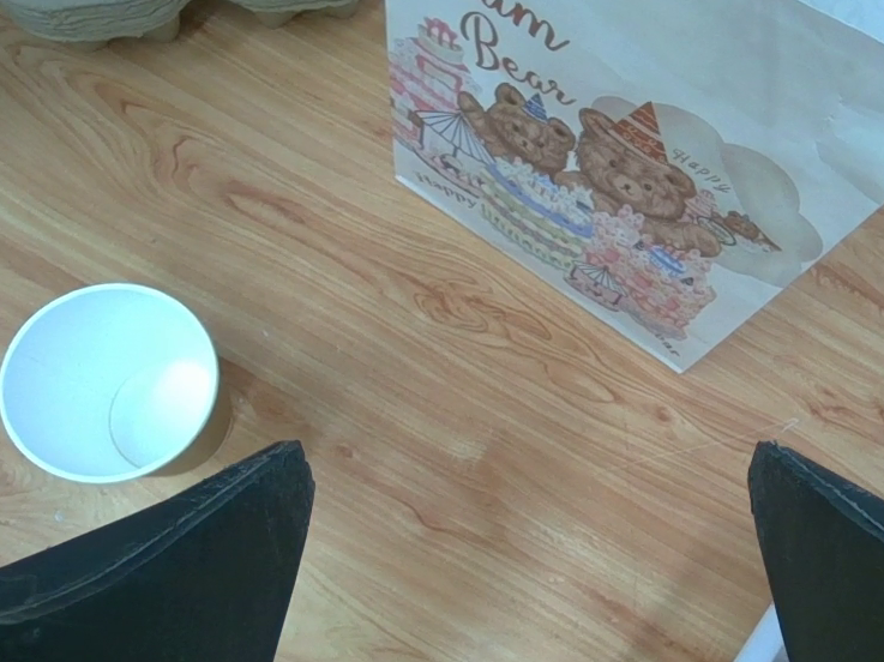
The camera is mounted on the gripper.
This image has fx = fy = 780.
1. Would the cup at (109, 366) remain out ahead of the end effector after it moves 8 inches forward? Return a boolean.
false
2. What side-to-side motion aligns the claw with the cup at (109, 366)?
20.6 centimeters left
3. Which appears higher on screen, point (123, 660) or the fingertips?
the fingertips
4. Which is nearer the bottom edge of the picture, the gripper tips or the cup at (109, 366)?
the gripper tips
